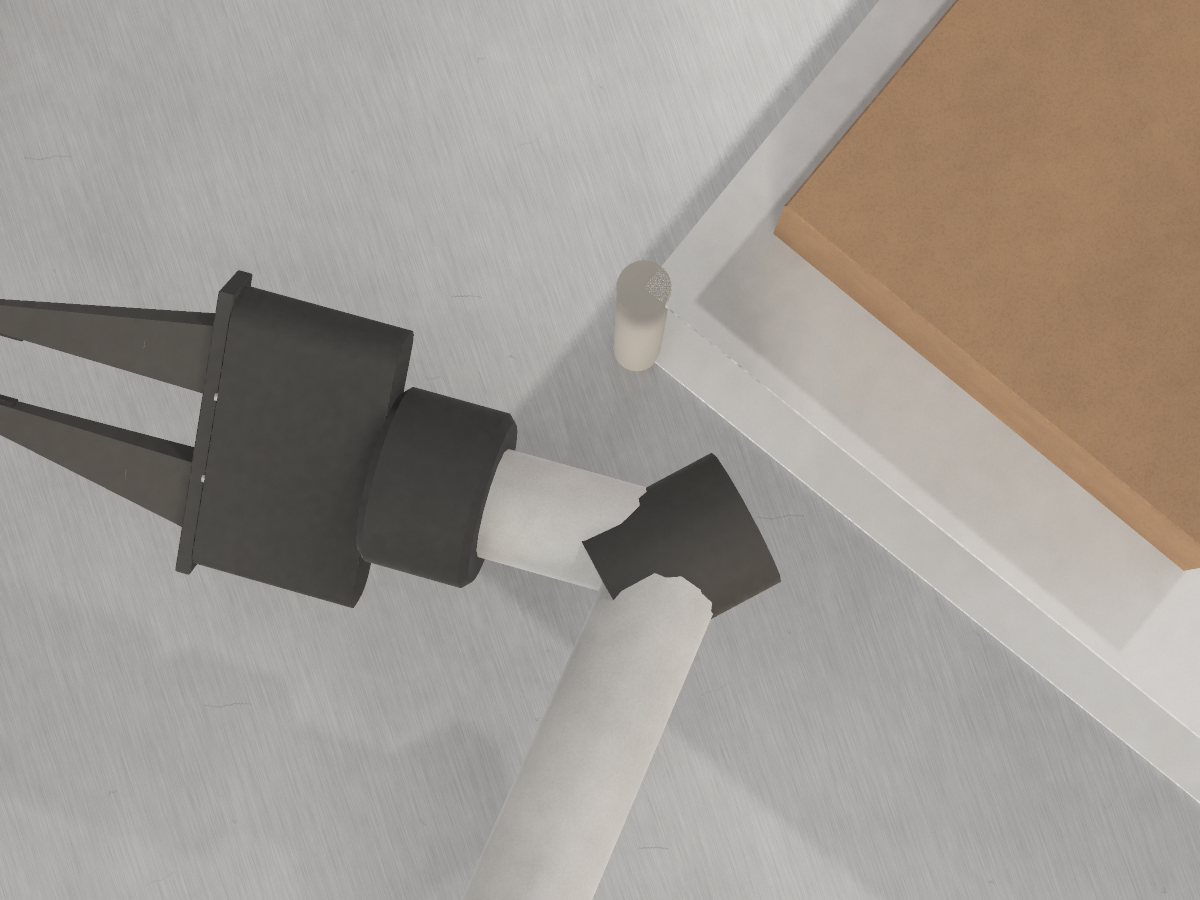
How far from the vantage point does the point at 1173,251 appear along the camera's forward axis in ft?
3.363

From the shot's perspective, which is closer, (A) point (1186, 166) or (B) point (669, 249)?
(A) point (1186, 166)

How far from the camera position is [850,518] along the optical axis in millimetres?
1276

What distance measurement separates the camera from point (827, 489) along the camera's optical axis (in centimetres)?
127.7

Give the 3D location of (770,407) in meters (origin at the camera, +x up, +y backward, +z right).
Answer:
(0.019, -1.280, 0.076)

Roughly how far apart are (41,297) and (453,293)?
0.185 meters

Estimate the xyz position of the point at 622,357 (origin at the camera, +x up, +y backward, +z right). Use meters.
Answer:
(0.040, -1.254, 0.010)

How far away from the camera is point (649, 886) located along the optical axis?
1.269m

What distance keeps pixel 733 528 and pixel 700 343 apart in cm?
27.2

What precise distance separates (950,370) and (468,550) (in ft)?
0.635

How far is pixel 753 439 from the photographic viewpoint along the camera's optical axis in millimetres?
1279

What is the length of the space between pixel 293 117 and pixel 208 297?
9.0 centimetres

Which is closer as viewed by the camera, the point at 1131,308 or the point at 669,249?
the point at 1131,308

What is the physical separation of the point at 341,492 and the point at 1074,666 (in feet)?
1.261

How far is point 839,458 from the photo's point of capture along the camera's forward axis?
127.9cm

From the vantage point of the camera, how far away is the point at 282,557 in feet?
3.501

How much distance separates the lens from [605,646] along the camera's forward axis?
100.9 centimetres

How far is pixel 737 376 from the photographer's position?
1.281 m

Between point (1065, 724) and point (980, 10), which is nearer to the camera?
point (980, 10)

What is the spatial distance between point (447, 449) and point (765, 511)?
0.288 meters

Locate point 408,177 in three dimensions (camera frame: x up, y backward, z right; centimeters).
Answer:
(12.3, -129.4, -8.6)
